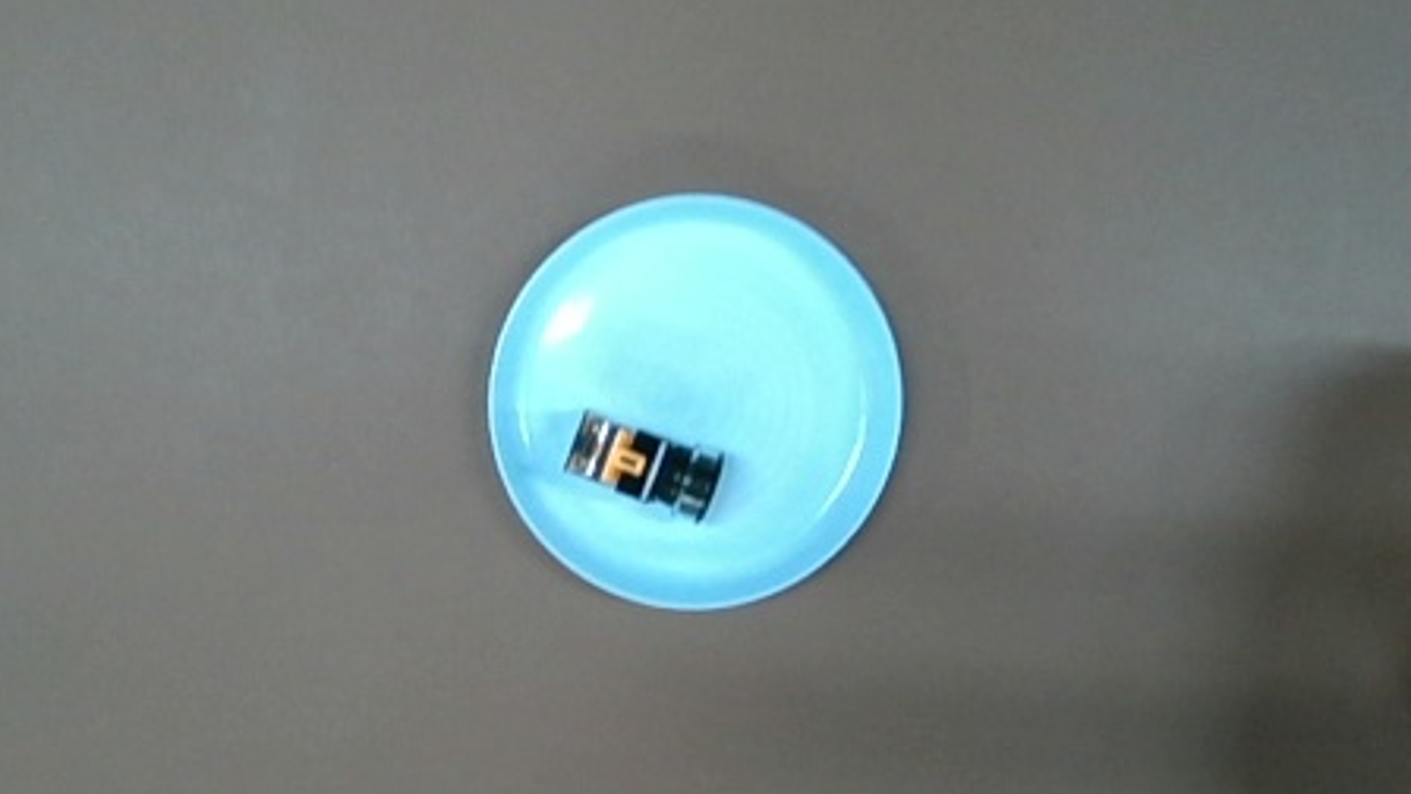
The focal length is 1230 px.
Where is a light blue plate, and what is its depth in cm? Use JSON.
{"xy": [770, 322], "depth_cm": 55.9}
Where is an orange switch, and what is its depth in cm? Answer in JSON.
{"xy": [644, 461], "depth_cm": 53.6}
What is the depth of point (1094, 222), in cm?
55.2
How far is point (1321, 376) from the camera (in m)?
0.554
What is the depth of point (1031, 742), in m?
0.579
